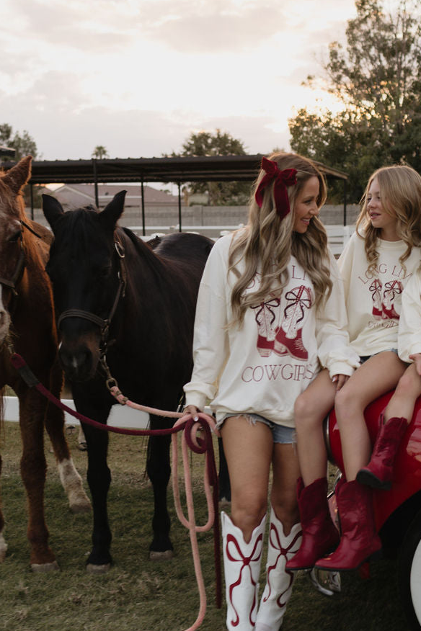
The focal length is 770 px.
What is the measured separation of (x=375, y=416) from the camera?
294 cm

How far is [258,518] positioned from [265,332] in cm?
76

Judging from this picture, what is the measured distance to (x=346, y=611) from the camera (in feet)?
11.4

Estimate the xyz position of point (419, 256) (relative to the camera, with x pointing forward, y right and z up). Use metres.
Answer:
(3.24, 0.88, 0.25)

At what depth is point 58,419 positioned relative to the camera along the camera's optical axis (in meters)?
5.31

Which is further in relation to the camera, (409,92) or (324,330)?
(409,92)

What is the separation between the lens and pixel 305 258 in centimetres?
320

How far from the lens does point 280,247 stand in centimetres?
310

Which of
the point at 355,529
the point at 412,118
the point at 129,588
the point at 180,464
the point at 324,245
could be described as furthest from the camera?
the point at 412,118

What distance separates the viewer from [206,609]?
3.58 meters

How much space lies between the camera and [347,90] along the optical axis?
138 feet

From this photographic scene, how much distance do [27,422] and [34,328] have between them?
51cm

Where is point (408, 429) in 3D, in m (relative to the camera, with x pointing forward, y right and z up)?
(2.79, 0.73, -0.42)

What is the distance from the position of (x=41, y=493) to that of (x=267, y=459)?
168 centimetres

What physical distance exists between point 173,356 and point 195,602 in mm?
1358

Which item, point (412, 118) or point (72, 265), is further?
point (412, 118)

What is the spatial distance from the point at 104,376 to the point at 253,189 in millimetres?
1267

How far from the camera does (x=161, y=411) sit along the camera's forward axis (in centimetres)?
368

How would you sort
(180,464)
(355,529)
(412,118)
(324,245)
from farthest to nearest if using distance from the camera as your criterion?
1. (412,118)
2. (180,464)
3. (324,245)
4. (355,529)

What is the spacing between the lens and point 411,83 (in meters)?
41.1

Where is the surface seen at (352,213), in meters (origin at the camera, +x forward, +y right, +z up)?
(30.31, 5.57, 3.96)

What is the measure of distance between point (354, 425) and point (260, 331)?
1.79 feet

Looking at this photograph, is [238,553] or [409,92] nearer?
[238,553]
